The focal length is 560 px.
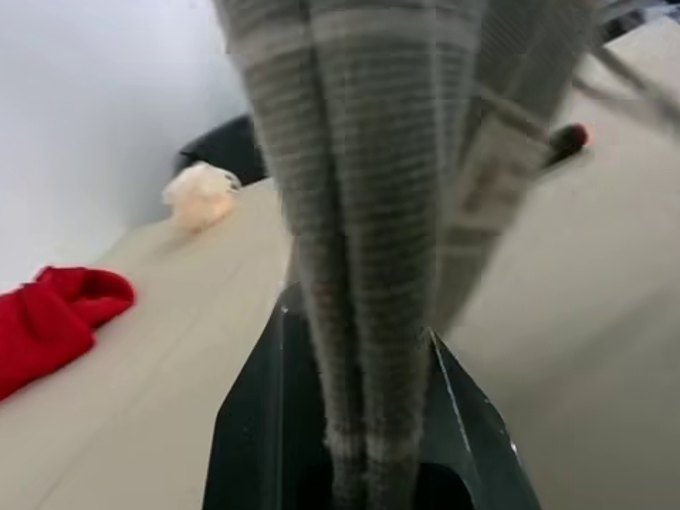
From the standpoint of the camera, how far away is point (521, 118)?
4.18 inches

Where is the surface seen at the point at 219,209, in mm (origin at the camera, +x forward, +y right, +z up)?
(632, -138, 52)

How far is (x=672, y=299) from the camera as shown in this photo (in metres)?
0.21

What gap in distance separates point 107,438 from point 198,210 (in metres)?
0.35

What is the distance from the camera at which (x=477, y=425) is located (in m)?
0.07

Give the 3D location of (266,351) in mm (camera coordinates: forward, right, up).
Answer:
(75, -10, -13)

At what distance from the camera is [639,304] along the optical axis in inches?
8.44

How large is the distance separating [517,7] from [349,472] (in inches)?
2.98

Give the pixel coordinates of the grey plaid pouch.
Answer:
[413, 131]

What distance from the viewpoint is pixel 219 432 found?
0.212 feet

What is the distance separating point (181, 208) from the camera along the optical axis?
0.62 metres

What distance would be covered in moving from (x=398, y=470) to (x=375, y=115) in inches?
1.44

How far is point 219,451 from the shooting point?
0.06m

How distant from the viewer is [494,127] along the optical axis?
0.337 feet
